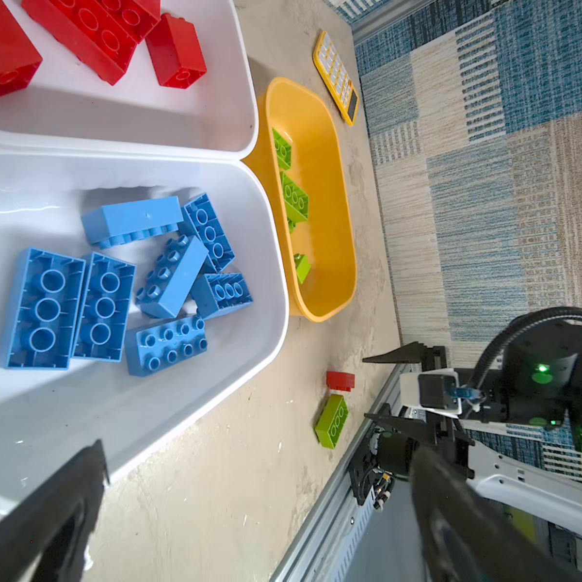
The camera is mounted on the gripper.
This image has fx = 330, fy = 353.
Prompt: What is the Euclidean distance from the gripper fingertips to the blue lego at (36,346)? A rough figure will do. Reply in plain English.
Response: Straight-line range from the fingertips to the blue lego at (36,346): 158 mm.

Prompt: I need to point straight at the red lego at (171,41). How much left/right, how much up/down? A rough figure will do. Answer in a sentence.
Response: Before approaching the red lego at (171,41), the arm must first move 67 mm left and 133 mm up.

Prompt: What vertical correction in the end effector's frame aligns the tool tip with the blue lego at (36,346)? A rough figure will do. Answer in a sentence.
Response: The up/down offset of the blue lego at (36,346) from the tool axis, in the end effector's frame, is 27 mm down.

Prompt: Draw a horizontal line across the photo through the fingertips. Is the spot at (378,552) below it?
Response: Yes.

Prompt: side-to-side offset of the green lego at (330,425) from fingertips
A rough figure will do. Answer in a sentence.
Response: To line the gripper up with the green lego at (330,425), it needs to move 101 mm right.

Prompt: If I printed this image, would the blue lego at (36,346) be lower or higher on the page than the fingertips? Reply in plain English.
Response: The blue lego at (36,346) is higher in the image.

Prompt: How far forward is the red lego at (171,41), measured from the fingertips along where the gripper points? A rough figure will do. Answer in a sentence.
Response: Ignoring sideways offset, the red lego at (171,41) is ahead of the fingertips along the gripper's pointing direction by 261 mm.

